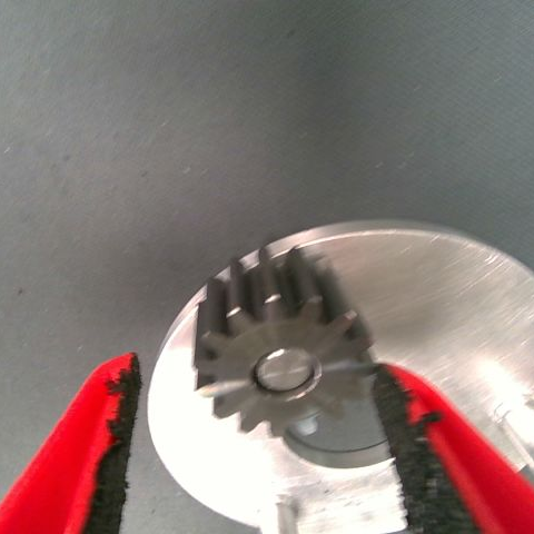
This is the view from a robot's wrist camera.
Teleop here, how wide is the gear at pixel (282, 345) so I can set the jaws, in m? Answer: 0.037
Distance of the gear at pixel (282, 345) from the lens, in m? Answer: 0.096
